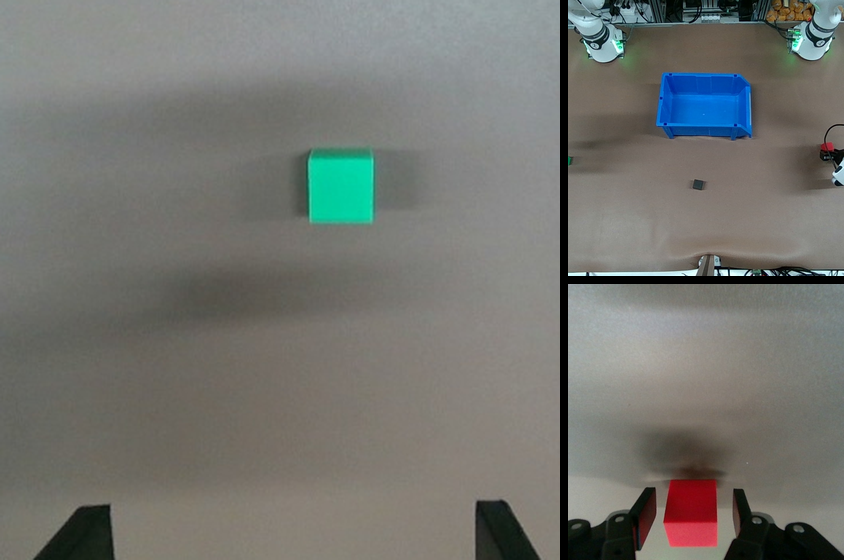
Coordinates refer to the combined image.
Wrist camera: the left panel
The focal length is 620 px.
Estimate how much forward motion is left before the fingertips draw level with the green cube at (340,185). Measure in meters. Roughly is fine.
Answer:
0.19 m
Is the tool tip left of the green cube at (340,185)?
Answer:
yes
